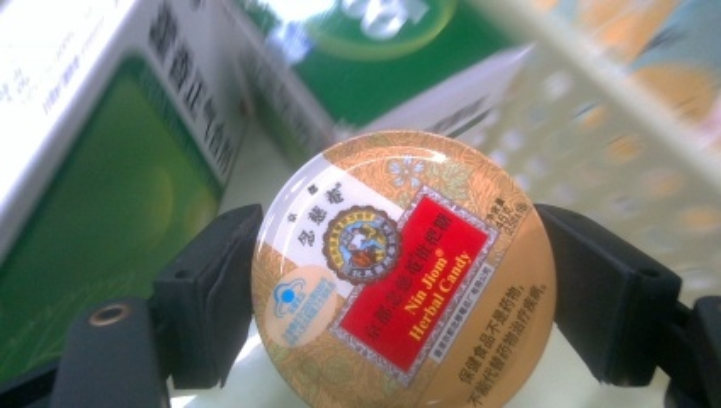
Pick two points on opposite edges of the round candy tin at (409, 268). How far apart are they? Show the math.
Real span: about 6.4 cm
Edges: (254, 268), (553, 268)
Span in pixels = 553 - 254 = 299 px
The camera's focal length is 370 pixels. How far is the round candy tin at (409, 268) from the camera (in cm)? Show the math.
Distance = focal length * real span / span in pixels = 370 * 6.4 / 299 = 7.9 cm
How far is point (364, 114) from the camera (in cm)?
10.5
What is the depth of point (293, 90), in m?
0.116
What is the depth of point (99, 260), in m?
0.095
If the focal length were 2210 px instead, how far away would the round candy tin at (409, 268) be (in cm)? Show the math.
Distance = focal length * real span / span in pixels = 2210 * 6.4 / 299 = 47.3 cm
